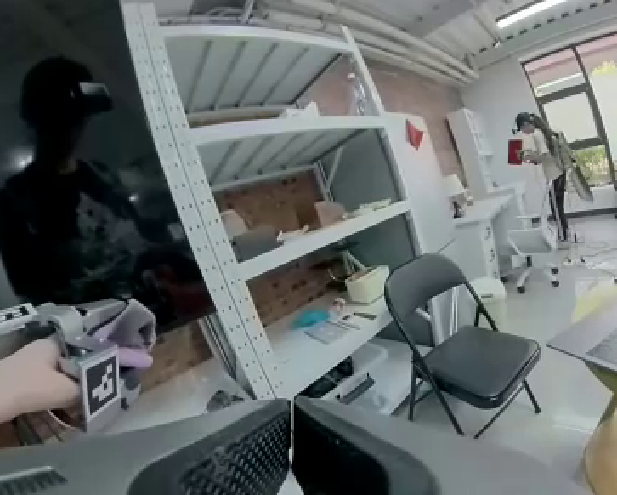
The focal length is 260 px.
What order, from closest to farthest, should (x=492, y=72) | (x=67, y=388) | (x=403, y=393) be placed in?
(x=67, y=388)
(x=403, y=393)
(x=492, y=72)

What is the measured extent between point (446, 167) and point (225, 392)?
3883 millimetres

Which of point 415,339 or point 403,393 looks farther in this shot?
point 415,339

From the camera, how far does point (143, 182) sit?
0.32 m

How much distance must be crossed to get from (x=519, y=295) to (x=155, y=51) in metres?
2.85

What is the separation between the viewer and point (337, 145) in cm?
149.9

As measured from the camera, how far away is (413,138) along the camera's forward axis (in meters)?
1.51

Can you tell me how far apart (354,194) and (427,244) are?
1.817ft

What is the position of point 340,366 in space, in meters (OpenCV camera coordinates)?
(0.169, 0.598, 1.205)

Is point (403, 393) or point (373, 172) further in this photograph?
point (373, 172)

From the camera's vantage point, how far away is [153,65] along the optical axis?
627 mm

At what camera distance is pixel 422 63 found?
10.248ft

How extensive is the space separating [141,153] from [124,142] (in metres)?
0.03

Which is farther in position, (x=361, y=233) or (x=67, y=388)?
(x=361, y=233)

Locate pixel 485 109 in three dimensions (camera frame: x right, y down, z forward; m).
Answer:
(3.190, -2.522, 3.915)

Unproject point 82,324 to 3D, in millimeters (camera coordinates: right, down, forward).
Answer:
(-224, 72, 193)

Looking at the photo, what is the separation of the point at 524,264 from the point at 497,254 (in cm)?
40.8

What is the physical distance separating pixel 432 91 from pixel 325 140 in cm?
358.3

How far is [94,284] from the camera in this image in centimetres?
28.8

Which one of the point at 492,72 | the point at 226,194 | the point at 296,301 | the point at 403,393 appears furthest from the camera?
the point at 492,72

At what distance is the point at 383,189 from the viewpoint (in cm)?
148.9

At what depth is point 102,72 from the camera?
0.28 meters

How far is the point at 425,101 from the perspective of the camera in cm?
341.1
